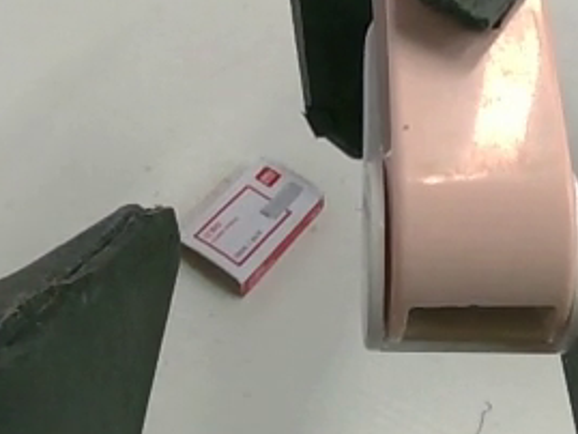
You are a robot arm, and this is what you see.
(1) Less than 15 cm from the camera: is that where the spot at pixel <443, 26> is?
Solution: Yes.
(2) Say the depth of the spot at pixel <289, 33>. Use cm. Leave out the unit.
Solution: 51
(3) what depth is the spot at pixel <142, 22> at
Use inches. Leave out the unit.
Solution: 19
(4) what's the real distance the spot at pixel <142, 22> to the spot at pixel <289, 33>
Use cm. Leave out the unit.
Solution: 9
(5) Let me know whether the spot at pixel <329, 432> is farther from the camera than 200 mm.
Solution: Yes.
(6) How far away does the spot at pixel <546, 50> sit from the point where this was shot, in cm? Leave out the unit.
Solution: 10
